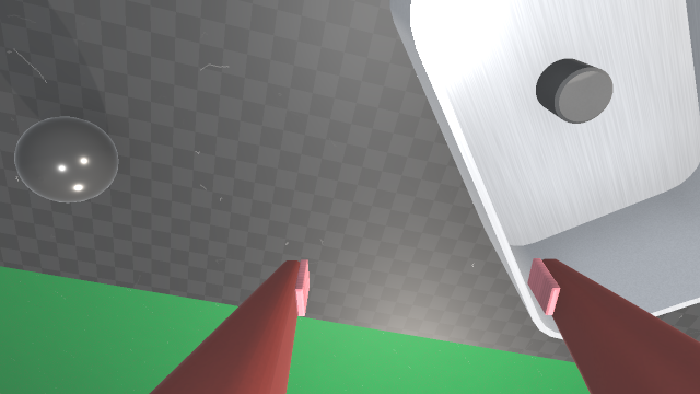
How far back from the lens is the bin seen at (x=556, y=170)? A rough figure will do. Don't use digits.
twenty-three centimetres
Along the camera's viewing axis, how much farther is pixel (x=63, y=235) than the ball seen at (x=66, y=159)? A rough figure will do. Don't use digits.
seven centimetres
Using depth, how far is the ball seen at (x=66, y=159) from pixel (x=476, y=309)? A rough figure will do. Don't use digits.
twenty-five centimetres
Work out which of pixel (x=121, y=13) and pixel (x=43, y=362) is closer to the camera.
pixel (x=121, y=13)
Does pixel (x=476, y=309) lie farther from the camera than the cylinder seen at (x=574, y=90)? Return a boolean.
true
Distance from camera to pixel (x=386, y=73): does it exceed 10 centimetres? Return a boolean.
true
